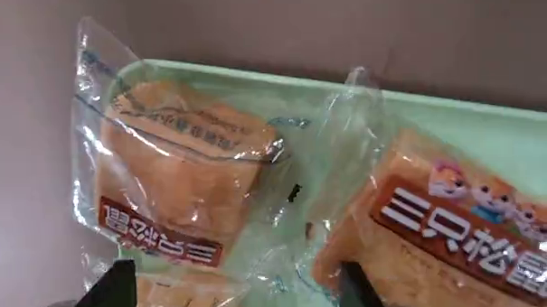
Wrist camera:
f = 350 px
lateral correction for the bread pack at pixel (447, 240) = Right.
